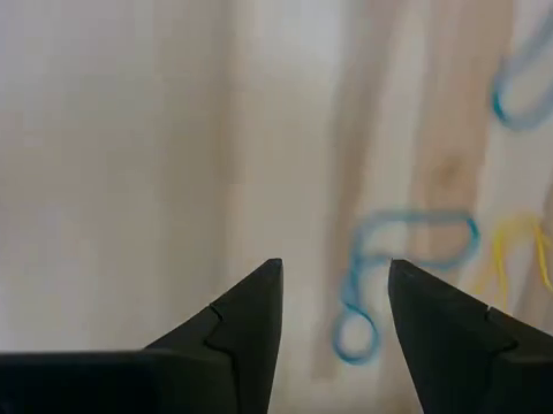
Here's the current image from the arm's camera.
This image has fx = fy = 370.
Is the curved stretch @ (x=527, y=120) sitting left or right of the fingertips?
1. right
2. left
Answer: 1
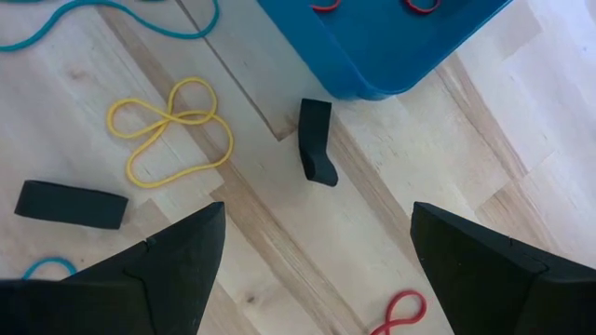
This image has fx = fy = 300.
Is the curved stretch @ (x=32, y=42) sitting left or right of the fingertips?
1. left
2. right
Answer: 1
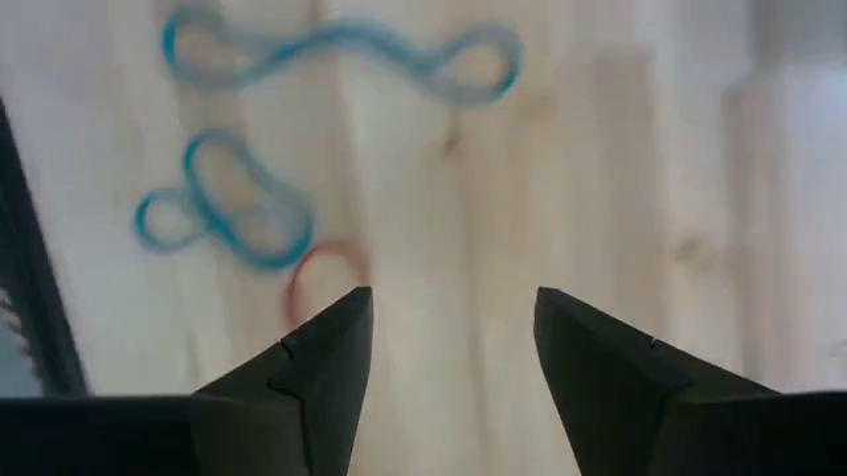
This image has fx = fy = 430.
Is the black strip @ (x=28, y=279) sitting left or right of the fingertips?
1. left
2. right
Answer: 1
